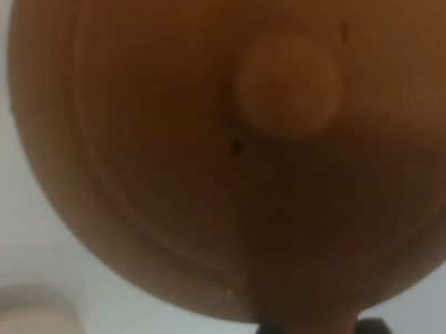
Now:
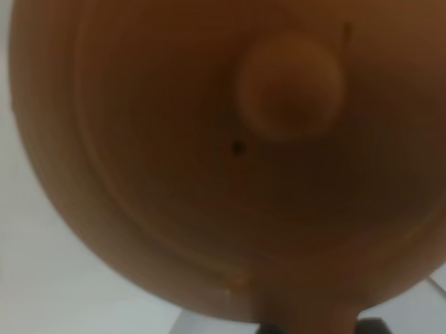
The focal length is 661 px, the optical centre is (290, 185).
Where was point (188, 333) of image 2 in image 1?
out of view
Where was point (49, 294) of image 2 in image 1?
[131, 322]
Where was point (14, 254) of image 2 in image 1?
[97, 286]
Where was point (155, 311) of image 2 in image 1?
[231, 333]
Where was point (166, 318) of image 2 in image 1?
out of view
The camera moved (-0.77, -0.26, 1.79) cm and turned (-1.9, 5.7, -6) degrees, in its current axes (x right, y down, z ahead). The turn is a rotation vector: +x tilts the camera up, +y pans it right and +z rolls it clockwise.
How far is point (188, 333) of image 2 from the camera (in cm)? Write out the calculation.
Match in image 1: out of view, so can't triangulate
Estimated depth: about 49.1 cm
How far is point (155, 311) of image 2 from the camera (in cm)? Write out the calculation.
Match in image 1: (231, 333)
Lens distortion: small
With the camera's turn undone = (231, 333) rotated by (1.9, -5.7, 6) degrees = (150, 302)
Shift in y = 302 - 311 = -9 px, too small to triangulate
Estimated depth: about 42.8 cm
